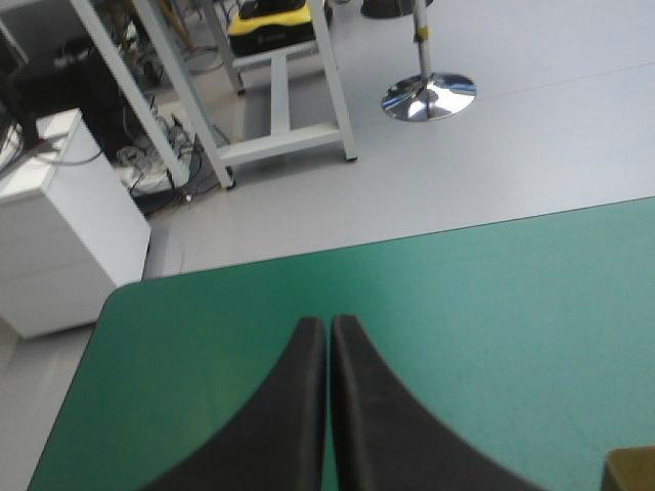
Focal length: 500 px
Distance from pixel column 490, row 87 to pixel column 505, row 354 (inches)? Best guess: 80.3 inches.
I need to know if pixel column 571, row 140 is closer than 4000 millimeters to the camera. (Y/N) Y.
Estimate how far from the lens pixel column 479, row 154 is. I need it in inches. About 75.7 inches.
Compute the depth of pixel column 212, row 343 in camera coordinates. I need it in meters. That's 0.537 meters.
